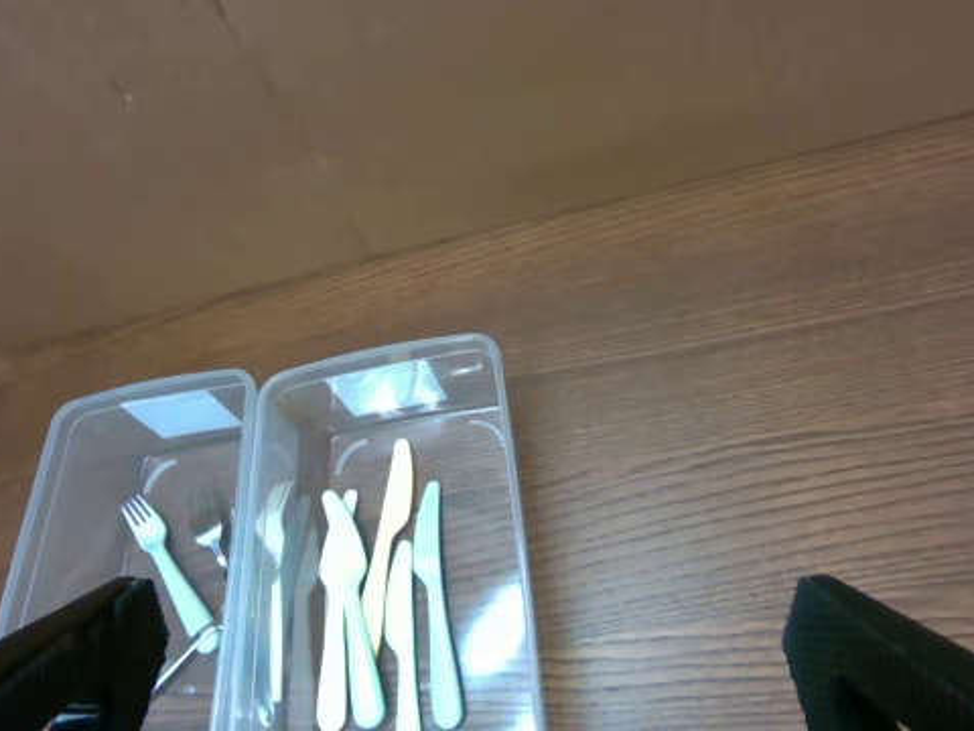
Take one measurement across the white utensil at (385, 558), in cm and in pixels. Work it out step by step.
Physical span ≈ 14.6 cm
Edge pixels: (369, 634), (409, 446)
Span in pixels = √((409 − 369)² + (634 − 446)²) = 192 px
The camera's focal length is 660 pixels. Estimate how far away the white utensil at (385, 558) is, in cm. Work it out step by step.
Depth = focal length × physical span / span in pixels = 660 × 14.6 / 192 = 50.2 cm
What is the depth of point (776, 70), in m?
0.51
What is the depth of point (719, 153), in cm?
57.8
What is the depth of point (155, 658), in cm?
9.4
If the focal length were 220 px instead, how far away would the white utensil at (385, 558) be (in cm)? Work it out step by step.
Depth = focal length × physical span / span in pixels = 220 × 14.6 / 192 = 16.7 cm
